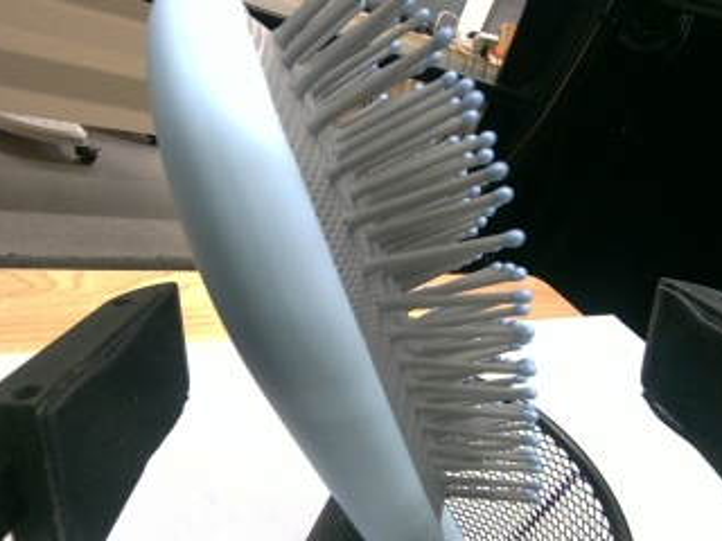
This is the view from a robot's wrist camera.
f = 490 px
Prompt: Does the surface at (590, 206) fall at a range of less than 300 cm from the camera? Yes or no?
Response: Yes

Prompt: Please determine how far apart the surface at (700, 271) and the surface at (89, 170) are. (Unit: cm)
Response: 176.3 cm

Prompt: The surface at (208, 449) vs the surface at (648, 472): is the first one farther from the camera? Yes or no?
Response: No

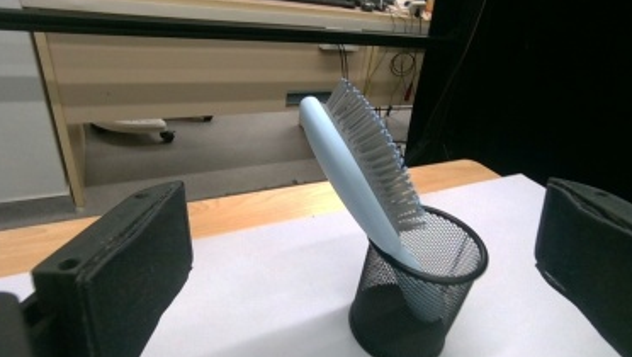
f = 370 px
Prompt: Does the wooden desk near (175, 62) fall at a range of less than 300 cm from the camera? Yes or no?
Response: Yes

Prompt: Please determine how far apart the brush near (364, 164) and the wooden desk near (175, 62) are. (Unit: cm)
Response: 125.1 cm

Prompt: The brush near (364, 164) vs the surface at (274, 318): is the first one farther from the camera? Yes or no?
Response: No

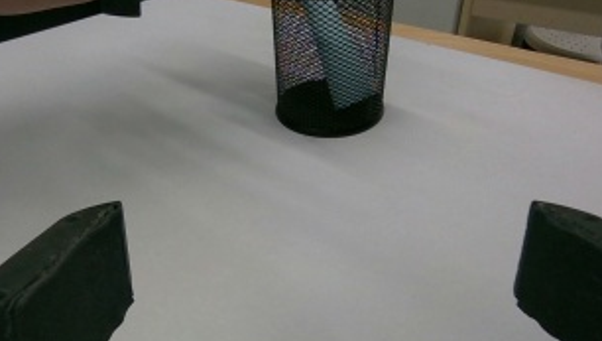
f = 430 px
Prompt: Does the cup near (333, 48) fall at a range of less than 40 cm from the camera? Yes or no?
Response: Yes

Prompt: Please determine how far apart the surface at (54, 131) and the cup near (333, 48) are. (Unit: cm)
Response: 22.3 cm

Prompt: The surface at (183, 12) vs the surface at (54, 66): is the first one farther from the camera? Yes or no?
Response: Yes

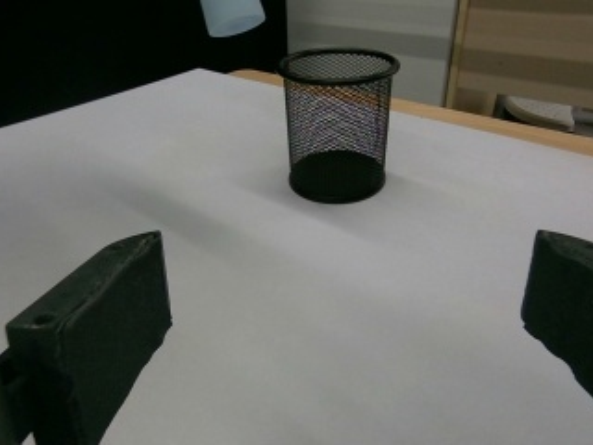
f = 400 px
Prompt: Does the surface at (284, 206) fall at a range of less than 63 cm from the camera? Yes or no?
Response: Yes

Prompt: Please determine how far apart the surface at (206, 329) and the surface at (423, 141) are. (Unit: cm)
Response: 28.7 cm

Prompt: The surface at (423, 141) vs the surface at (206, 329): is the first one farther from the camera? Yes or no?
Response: Yes

